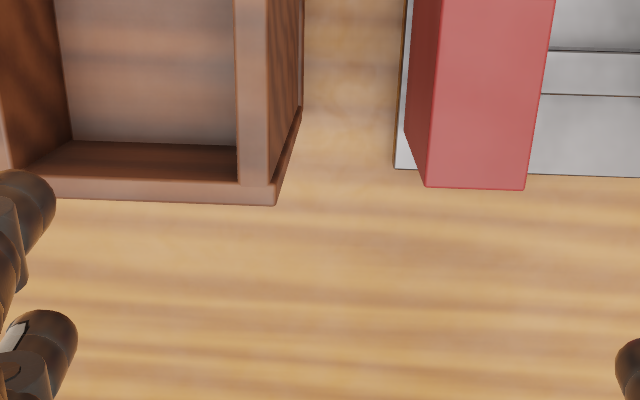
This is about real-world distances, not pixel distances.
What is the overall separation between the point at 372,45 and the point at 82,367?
0.393 m

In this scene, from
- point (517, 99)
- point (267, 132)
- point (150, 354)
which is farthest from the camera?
point (150, 354)

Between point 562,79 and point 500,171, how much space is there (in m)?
0.120

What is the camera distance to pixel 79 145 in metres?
0.308

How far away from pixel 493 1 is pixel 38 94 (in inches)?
8.96

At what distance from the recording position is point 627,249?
465 millimetres

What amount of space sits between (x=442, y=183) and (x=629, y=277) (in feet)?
0.867

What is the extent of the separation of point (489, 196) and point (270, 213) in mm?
177

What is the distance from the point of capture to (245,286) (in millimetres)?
493

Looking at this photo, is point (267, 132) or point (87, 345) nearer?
point (267, 132)

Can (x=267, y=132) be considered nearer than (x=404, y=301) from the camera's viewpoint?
Yes

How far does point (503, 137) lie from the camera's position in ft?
0.977

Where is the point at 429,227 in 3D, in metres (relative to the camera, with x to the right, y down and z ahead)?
(0.090, 0.023, 0.465)

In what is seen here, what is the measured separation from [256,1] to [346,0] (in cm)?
18.9

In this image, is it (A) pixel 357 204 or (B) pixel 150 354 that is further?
(B) pixel 150 354

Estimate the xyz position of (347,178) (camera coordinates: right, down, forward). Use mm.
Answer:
(22, -17, 452)

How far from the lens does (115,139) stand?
1.038 ft

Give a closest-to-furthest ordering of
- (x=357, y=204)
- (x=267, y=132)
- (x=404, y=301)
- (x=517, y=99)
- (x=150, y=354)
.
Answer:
(x=267, y=132)
(x=517, y=99)
(x=357, y=204)
(x=404, y=301)
(x=150, y=354)

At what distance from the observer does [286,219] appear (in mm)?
468

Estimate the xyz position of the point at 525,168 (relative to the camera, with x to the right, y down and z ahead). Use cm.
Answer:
(11.0, -1.7, 30.3)

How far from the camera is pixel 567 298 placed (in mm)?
484

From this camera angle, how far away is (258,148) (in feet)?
0.831

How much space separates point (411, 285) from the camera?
48.6 cm
